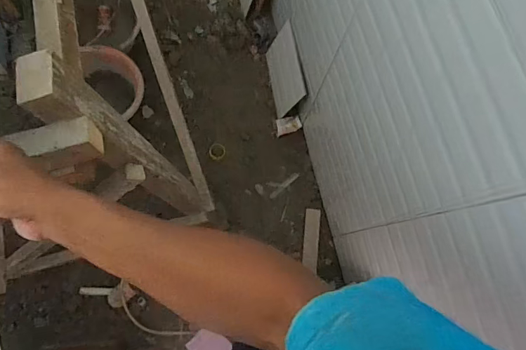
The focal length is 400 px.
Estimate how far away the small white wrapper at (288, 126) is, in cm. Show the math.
Edges: (276, 132), (302, 123)
Physical span ≈ 9.4 cm
Apparent span = √((302 − 276)² + (132 − 123)²) = 28 px
Distance = focal length × physical span / apparent span = 400 × 9.4 / 28 = 134.3 cm
